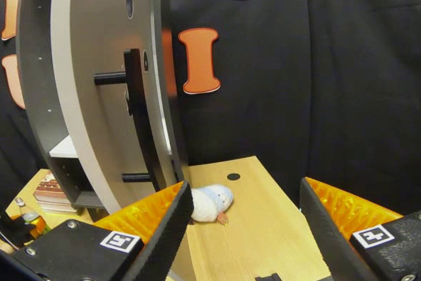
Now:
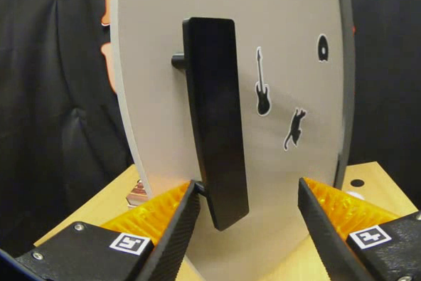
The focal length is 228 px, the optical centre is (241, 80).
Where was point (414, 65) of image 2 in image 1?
[282, 64]
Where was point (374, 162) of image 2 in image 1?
[252, 157]
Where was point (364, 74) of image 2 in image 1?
[227, 75]
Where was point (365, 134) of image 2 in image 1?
[241, 131]
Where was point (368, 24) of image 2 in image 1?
[232, 29]
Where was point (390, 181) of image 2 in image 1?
[266, 174]
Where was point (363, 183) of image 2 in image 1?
[238, 176]
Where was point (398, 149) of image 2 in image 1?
[275, 144]
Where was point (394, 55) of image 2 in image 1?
[259, 56]
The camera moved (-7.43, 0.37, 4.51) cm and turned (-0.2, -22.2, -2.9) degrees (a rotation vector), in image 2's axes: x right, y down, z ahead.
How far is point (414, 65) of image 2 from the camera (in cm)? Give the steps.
Same point in image 1: (282, 64)
Lens distortion: too large to triangulate
Estimated depth ≈ 32.8 cm
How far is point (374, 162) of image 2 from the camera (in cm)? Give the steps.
Same point in image 1: (252, 157)
Lens distortion: too large to triangulate
Estimated depth ≈ 35.2 cm
